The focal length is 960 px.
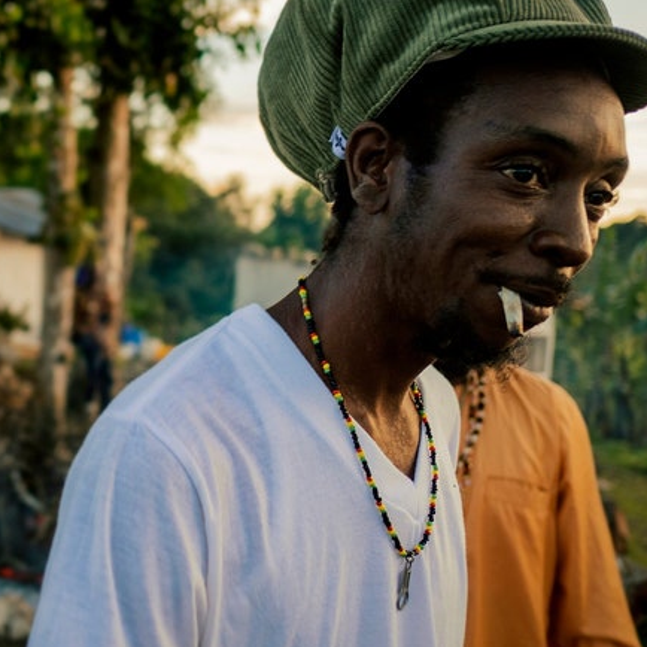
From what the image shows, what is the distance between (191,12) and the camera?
952 cm

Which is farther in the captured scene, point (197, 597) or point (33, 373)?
point (33, 373)

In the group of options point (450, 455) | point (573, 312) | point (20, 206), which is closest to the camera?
point (450, 455)

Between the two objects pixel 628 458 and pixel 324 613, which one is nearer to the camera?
pixel 324 613

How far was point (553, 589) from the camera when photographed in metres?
2.24

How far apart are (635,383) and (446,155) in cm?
1833

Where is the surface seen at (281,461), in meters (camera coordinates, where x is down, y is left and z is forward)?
(0.17, 0.05, 1.19)

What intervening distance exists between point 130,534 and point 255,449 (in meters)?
0.20

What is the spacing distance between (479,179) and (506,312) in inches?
6.9

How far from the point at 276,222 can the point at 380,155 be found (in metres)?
58.3

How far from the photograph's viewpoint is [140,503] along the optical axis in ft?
3.45

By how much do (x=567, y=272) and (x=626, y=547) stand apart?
318 inches

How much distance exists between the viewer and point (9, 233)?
27.0 metres

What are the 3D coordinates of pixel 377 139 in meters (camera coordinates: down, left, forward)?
(-0.25, -0.07, 1.30)

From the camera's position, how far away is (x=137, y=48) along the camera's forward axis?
31.3 feet

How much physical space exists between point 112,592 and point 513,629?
51.2 inches

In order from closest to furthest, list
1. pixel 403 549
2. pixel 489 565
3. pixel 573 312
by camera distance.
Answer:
pixel 403 549 → pixel 489 565 → pixel 573 312

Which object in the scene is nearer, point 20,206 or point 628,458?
point 628,458

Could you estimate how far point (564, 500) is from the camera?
7.44ft

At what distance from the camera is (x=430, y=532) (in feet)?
4.58

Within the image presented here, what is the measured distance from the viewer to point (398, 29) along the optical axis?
1221mm

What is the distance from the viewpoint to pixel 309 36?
136 centimetres

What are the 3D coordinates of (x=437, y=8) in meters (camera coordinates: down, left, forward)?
(-0.40, -0.14, 1.21)
